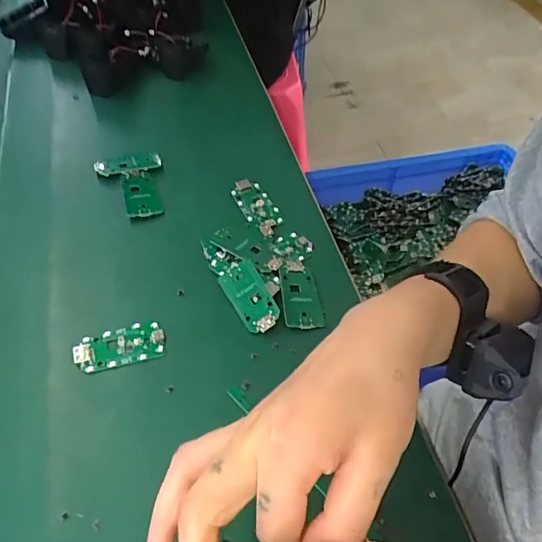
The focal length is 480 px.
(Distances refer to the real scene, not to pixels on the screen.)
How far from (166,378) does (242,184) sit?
20.9 centimetres

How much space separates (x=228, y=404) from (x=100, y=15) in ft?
1.75

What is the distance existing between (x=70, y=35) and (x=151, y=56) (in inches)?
3.90

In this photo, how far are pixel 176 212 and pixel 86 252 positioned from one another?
88mm

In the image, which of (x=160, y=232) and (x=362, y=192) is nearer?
(x=160, y=232)

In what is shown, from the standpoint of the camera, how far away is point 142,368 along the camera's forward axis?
354 millimetres

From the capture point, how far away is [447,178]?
933 mm

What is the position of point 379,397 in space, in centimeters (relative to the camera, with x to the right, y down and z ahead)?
(4.7, 5.5, 21.1)

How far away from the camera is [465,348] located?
11.40 inches

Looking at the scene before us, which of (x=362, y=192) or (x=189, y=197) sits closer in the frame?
(x=189, y=197)

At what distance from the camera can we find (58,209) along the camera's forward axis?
1.479ft

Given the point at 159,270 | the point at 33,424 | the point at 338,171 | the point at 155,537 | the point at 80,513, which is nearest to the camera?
the point at 155,537

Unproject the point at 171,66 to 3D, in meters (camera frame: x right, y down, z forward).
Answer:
(-0.124, -0.254, 0.601)

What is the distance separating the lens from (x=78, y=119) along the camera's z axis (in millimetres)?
545

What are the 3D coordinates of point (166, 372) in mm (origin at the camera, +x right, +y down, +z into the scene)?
(-76, 74, 353)

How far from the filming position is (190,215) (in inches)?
17.83

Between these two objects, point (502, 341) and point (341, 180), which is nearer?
point (502, 341)

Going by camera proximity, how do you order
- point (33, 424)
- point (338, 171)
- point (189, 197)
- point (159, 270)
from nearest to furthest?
point (33, 424) → point (159, 270) → point (189, 197) → point (338, 171)

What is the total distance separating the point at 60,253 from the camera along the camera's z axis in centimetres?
42.4

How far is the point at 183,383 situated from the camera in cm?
34.9

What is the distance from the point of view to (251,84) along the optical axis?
60.7 centimetres

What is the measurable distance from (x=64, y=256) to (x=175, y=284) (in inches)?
4.13

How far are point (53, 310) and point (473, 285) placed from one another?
0.31 metres
